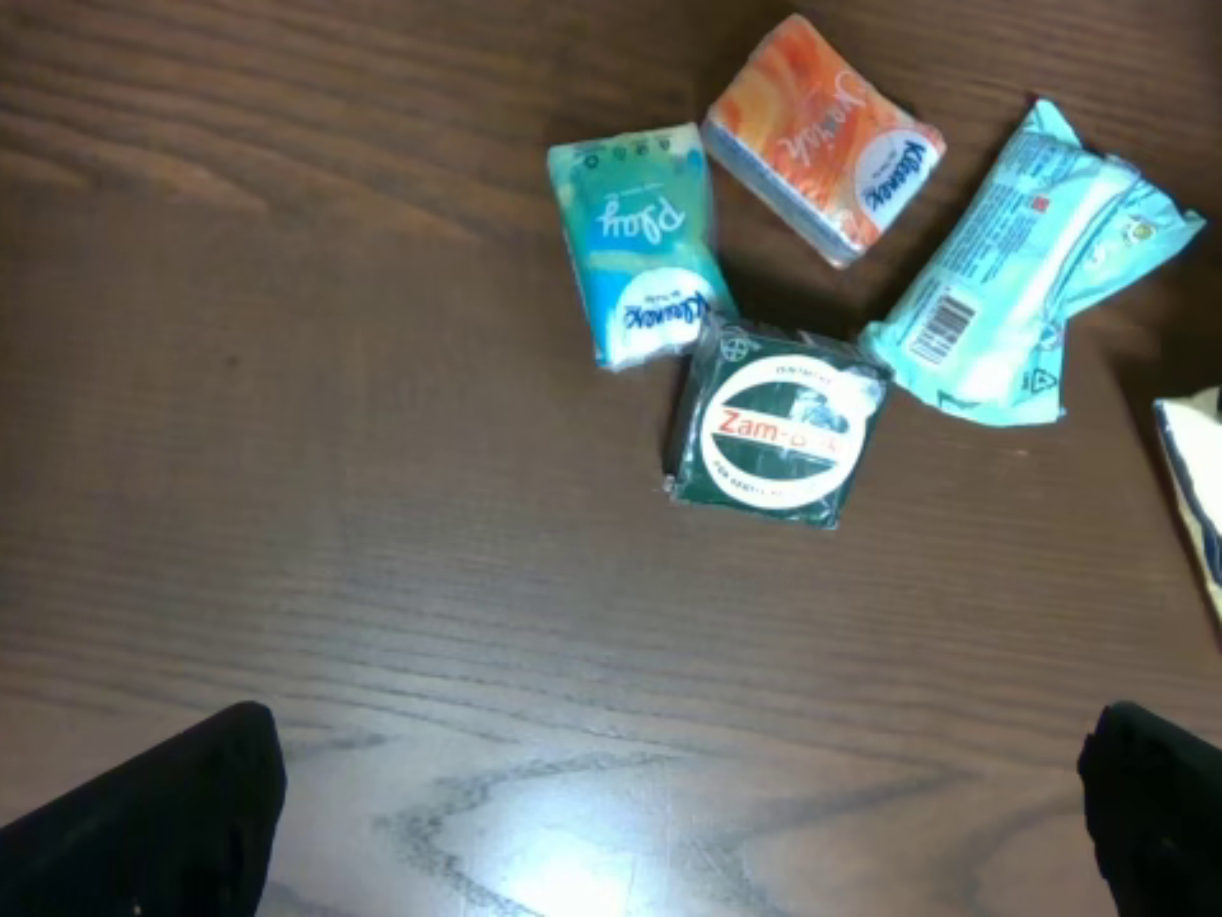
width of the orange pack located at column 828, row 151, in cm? around 7.2 centimeters
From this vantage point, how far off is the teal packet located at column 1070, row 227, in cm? around 29.0 centimeters
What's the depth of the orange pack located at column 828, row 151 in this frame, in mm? around 283 millimeters
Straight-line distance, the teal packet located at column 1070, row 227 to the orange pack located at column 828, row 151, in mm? around 90 millimeters
